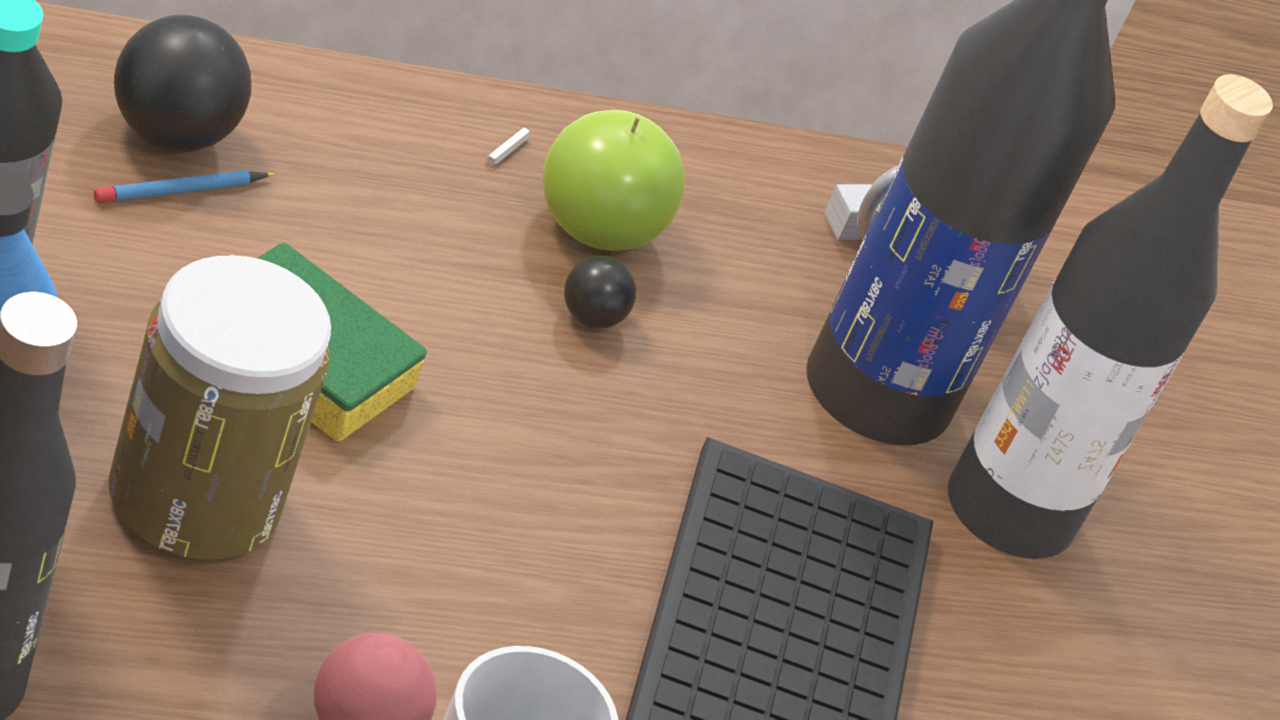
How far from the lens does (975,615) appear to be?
1565mm

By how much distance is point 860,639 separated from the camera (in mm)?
1508

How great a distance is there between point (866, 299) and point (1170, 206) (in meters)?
0.195

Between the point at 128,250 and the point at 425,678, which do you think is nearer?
the point at 425,678

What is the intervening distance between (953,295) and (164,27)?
447 mm

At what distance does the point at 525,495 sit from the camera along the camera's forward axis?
1530mm

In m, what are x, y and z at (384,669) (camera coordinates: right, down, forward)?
(-0.116, 0.140, 1.346)

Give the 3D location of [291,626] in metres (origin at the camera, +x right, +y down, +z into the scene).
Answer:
(-0.167, 0.128, 1.422)

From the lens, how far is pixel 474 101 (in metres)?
1.747

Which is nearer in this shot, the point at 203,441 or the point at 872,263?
the point at 203,441

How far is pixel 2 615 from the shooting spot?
1.272 meters

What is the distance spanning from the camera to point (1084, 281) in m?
1.498

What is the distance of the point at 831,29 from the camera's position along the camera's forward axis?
87.42 inches

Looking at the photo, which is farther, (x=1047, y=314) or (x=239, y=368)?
(x=1047, y=314)

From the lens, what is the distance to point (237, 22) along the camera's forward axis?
7.079 ft

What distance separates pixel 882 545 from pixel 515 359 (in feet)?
0.727

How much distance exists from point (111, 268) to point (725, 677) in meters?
0.392
